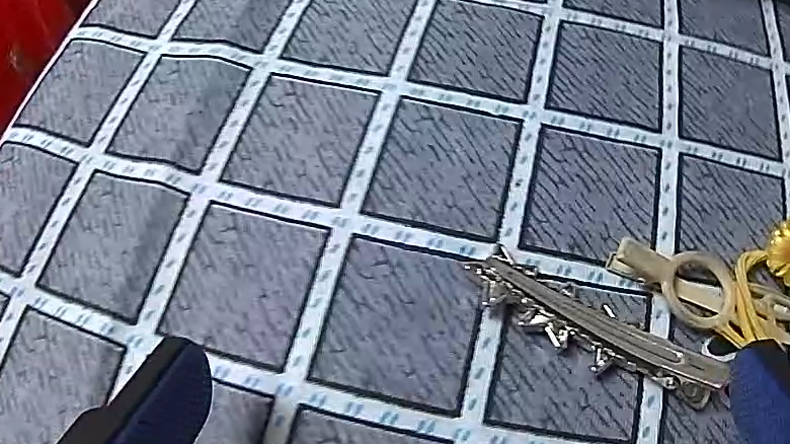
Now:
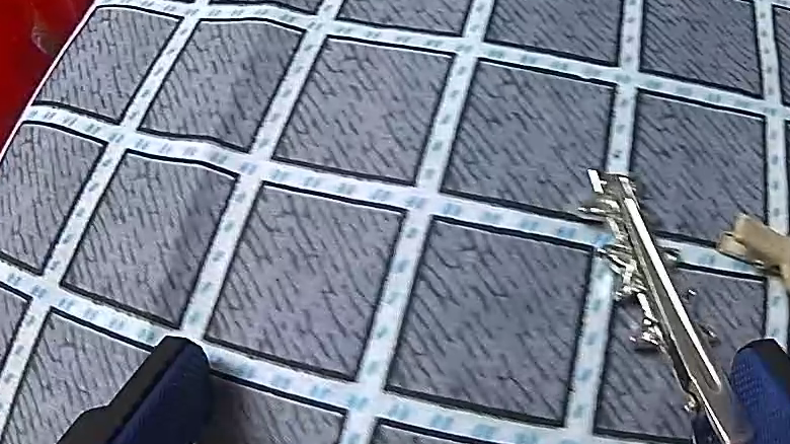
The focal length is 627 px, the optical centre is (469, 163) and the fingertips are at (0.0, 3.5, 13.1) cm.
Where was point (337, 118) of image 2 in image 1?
[276, 147]
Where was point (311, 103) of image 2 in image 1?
[254, 133]
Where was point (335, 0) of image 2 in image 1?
[280, 41]
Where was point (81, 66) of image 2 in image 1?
[57, 93]
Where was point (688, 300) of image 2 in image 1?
[579, 311]
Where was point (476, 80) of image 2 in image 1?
[397, 115]
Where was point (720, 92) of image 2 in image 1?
[620, 127]
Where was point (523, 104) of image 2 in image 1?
[437, 138]
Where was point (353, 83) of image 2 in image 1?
[291, 116]
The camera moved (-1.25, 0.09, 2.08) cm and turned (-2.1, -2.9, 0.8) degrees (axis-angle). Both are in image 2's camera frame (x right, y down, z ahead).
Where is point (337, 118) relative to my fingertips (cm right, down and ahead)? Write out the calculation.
Match in image 1: (276, 147)
Lens distortion: too large to triangulate
Depth by eye ≈ 14.3 cm
Right of the camera = (x - centre x) × depth / focal length = (337 - 469) × 14.3 / 627 = -3.0 cm
Down from the camera = (y - centre y) × depth / focal length = (118 - 163) × 14.3 / 627 = -1.0 cm
From the fingertips = (right, down, depth) - fingertips = (-3.0, -1.0, 14.3) - (0.0, 3.5, 13.1) = (-3.0, -4.5, 1.2) cm
If I closed now, would that point be between the fingertips? no
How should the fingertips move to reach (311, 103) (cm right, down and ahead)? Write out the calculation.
Match in image 1: (254, 133)
Lens distortion: too large to triangulate
Depth by eye ≈ 14.5 cm
Right of the camera = (x - centre x) × depth / focal length = (311 - 469) × 14.5 / 627 = -3.7 cm
Down from the camera = (y - centre y) × depth / focal length = (103 - 163) × 14.5 / 627 = -1.4 cm
From the fingertips = (right, down, depth) - fingertips = (-3.7, -1.4, 14.5) - (0.0, 3.5, 13.1) = (-3.7, -4.9, 1.4) cm
If I closed now, would that point be between the fingertips? no
